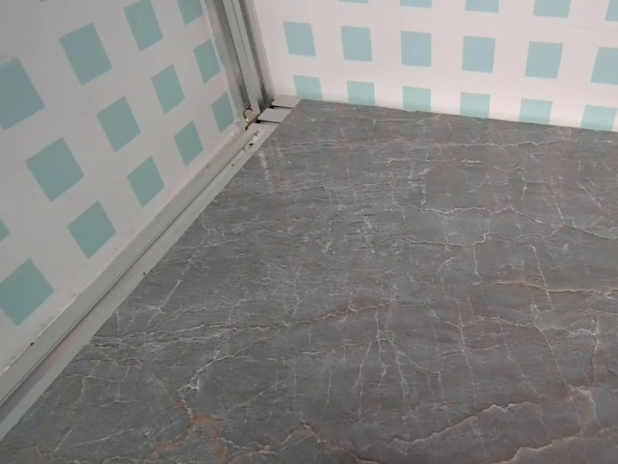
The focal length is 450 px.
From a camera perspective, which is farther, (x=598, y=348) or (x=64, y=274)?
(x=64, y=274)

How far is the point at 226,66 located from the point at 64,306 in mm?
253

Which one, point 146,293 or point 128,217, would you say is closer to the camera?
point 146,293

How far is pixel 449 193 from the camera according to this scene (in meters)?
0.319

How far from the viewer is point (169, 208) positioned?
1.410 feet

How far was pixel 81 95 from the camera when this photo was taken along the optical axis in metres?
0.369

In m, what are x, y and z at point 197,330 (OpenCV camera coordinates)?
(-0.057, 0.051, 0.272)

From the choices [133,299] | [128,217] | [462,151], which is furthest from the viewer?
[128,217]

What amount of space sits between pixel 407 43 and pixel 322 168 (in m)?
0.156

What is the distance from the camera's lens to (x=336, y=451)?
0.664ft

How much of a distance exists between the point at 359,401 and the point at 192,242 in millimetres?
165

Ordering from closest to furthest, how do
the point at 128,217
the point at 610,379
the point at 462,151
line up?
the point at 610,379 → the point at 462,151 → the point at 128,217

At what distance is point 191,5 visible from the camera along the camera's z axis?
449mm

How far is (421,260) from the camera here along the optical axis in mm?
277

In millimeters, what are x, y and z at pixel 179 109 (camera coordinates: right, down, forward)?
(-109, -103, 454)

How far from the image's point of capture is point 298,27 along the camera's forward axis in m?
0.467

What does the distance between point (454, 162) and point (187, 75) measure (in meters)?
0.258

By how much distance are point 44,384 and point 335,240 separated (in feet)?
0.544

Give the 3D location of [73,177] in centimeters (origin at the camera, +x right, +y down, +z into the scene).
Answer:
(-15.7, -3.5, 37.2)

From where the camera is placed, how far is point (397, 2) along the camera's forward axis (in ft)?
1.334

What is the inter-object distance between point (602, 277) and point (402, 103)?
0.929 feet

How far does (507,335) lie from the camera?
223 mm
